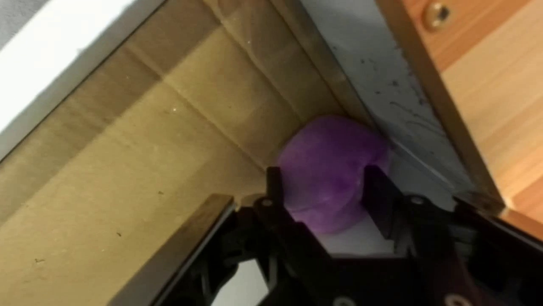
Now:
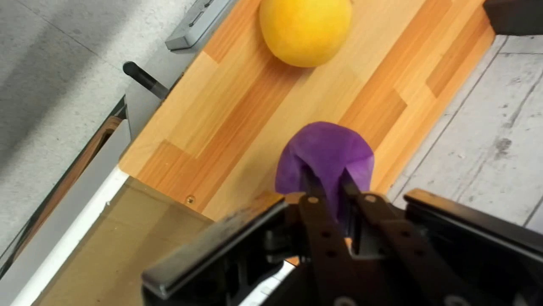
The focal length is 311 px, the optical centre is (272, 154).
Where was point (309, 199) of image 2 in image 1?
on the gripper
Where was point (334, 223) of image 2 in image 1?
on the gripper
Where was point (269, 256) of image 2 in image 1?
on the gripper
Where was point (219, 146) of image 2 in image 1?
out of view
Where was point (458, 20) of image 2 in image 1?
out of view
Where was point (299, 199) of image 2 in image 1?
on the gripper
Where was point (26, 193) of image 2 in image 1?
hidden
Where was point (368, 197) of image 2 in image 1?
on the gripper
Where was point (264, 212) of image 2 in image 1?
on the gripper
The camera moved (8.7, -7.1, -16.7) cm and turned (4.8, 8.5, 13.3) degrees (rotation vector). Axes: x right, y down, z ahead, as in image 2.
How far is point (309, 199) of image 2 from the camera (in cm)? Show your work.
In image 1: it moves with the camera, so can't triangulate
Depth ~ 13.0 cm
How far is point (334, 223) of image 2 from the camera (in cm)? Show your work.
In image 1: it moves with the camera, so can't triangulate
Depth ~ 10.4 cm
